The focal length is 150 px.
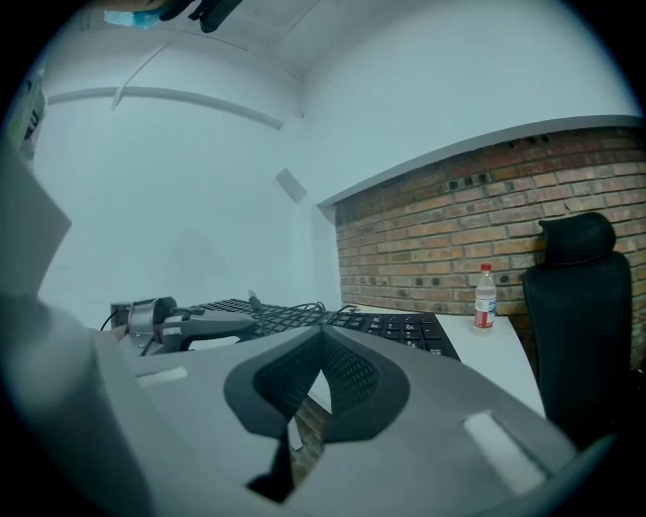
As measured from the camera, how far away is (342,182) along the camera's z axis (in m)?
0.85

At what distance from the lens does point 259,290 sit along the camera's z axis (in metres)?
0.86

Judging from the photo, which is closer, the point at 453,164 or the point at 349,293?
the point at 453,164

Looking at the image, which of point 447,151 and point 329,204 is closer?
point 447,151

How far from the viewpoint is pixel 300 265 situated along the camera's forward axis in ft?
3.47

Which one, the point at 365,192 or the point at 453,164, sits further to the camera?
the point at 365,192

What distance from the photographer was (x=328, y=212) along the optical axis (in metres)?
1.11

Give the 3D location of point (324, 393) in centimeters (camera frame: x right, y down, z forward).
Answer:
(0.3, 31.1, 27.3)

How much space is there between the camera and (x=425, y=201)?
2.141 feet

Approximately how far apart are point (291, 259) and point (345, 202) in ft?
1.82

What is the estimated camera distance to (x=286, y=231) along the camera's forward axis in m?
1.03

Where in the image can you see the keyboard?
(404, 326)

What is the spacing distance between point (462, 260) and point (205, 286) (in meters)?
1.24

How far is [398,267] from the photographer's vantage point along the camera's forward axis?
764 mm

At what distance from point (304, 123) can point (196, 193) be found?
109.8 centimetres

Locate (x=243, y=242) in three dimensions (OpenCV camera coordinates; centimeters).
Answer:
(-46.8, -7.0, 83.8)

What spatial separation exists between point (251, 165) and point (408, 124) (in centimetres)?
97.3

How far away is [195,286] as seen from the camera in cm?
64.2
